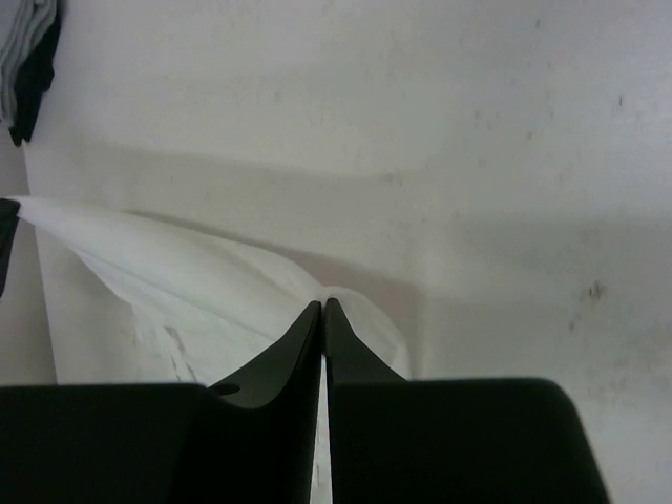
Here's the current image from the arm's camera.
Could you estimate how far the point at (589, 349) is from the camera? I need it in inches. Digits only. 7.2
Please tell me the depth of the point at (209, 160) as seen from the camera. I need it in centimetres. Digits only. 32.8
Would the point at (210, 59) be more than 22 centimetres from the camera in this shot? yes
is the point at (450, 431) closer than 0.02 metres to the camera no
